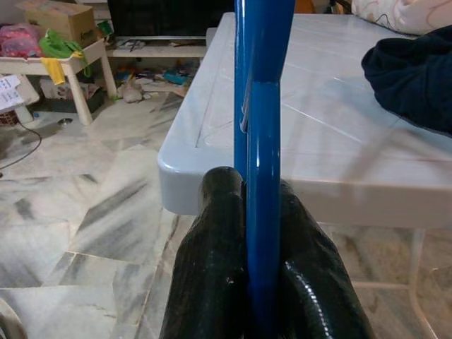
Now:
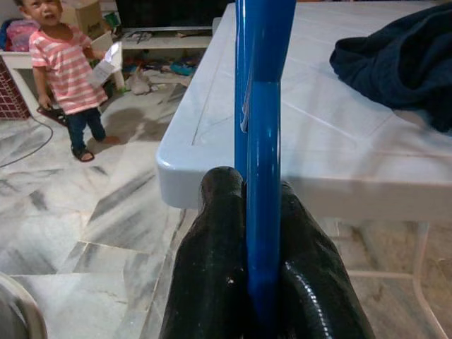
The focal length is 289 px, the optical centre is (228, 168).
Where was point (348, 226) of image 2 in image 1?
[342, 235]
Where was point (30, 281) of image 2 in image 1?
[12, 294]
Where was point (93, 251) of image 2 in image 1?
[81, 262]
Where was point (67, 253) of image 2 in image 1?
[53, 264]
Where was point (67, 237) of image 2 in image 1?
[54, 248]
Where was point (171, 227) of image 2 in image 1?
[162, 237]
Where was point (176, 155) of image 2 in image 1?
[179, 157]
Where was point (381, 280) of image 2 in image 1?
[375, 290]
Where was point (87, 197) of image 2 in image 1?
[76, 206]
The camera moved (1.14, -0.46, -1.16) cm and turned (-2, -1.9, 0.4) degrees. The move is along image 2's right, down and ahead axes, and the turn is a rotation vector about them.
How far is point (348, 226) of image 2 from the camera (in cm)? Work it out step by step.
Match in image 1: (342, 235)
Lens distortion: small
Without the rotation = (342, 235) rotated by (2, 1.9, -0.4) degrees = (353, 224)
Disparity in x = 353 - 348 = 5 px, too small to triangulate
Depth ≈ 103.7 cm
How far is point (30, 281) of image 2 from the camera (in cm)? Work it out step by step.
Match in image 1: (12, 294)
Lens distortion: small
Without the rotation = (12, 294) rotated by (2, 1.9, -0.4) degrees = (30, 281)
Disparity in x = 30 - 30 = 0 px, too small to triangulate
Depth ≈ 92.5 cm
